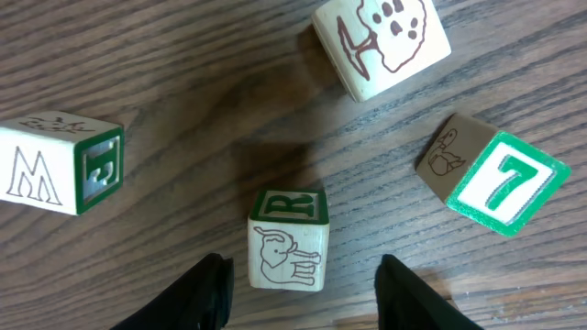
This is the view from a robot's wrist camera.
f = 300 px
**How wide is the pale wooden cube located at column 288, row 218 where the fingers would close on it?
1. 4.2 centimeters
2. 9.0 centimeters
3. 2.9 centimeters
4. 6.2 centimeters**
3.

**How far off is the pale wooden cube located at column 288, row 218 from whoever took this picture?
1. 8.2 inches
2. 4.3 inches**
2.

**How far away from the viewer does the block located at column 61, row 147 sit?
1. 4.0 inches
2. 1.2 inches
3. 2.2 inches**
1.

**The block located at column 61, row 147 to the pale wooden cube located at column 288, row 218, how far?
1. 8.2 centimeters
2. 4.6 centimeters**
1.

